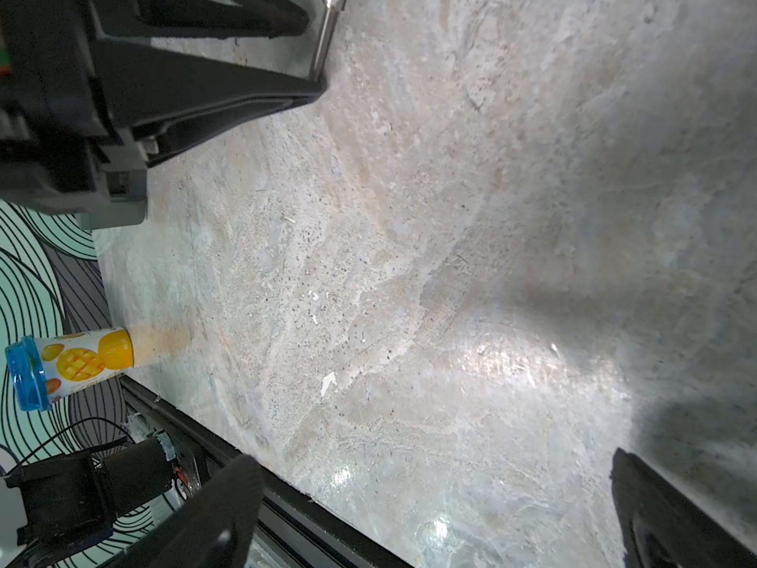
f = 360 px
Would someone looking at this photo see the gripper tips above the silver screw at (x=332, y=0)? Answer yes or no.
No.

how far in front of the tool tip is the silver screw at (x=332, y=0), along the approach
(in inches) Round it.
4 in.

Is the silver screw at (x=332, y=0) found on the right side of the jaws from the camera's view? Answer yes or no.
No.

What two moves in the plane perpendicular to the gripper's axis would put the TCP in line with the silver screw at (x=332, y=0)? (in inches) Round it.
2 in to the left; 5 in up.

